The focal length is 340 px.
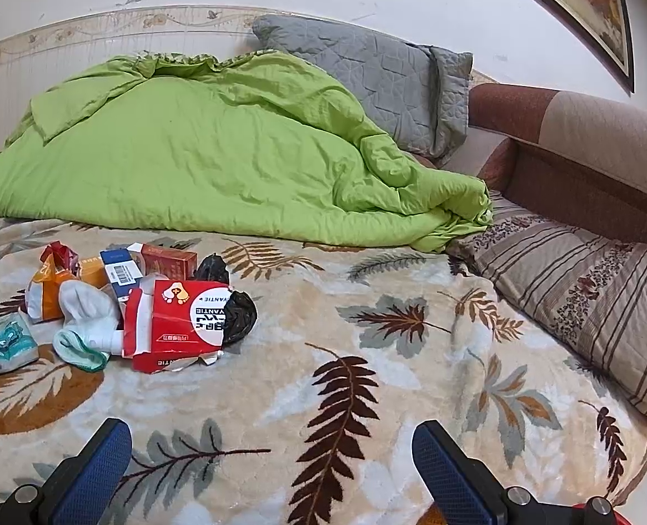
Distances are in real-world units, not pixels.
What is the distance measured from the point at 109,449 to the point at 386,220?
0.66m

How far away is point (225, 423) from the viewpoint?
21.8 centimetres

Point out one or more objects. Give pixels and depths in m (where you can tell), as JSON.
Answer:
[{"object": "red-brown box", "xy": [168, 262], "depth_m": 0.350}, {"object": "blue-white carton", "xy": [121, 270], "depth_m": 0.311}, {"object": "torn red box", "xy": [185, 317], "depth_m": 0.264}, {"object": "crumpled red wrapper", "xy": [60, 255]}, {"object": "orange wrapper", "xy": [48, 289], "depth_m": 0.261}, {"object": "black bag", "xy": [237, 314], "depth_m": 0.306}]

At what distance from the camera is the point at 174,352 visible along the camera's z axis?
253 mm

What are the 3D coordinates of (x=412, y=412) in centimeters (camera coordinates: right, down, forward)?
(8.1, 12.5, 26.9)

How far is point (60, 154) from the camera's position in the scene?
0.53 meters

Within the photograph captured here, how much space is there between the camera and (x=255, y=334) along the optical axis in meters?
0.33

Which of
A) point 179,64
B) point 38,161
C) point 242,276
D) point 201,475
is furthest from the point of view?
point 179,64

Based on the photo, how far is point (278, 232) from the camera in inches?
23.89

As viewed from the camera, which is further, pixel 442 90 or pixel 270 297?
pixel 442 90

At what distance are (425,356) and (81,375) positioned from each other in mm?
347

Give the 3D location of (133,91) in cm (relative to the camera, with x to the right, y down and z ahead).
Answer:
(-41.7, -42.6, 64.0)

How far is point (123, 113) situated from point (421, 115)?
80.5 cm

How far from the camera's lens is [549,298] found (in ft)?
1.66

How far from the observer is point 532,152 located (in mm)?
816

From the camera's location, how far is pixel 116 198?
54.2 cm

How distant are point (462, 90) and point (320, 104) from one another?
1.470 ft

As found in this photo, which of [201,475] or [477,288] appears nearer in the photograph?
[201,475]
